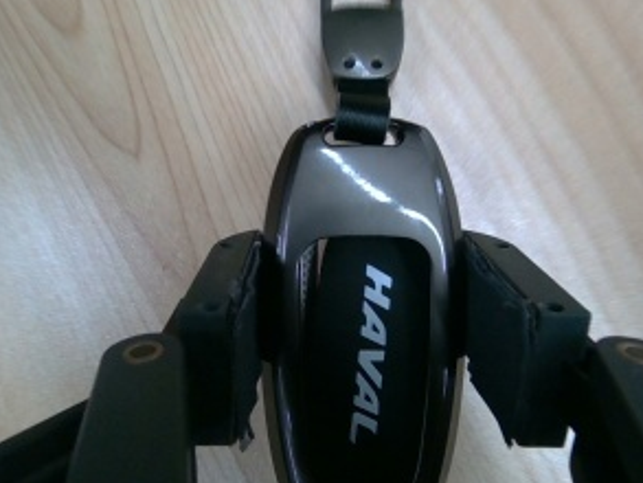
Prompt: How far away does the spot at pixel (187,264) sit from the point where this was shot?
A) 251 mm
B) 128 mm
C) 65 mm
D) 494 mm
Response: B

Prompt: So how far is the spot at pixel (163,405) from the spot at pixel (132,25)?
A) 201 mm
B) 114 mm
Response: B

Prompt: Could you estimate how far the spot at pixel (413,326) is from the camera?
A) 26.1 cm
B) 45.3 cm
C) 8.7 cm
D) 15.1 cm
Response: C

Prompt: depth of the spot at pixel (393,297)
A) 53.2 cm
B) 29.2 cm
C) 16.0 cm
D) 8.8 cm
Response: D

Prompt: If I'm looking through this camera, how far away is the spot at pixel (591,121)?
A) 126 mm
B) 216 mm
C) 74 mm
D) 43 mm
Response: A

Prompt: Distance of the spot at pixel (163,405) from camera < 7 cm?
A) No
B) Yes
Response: B

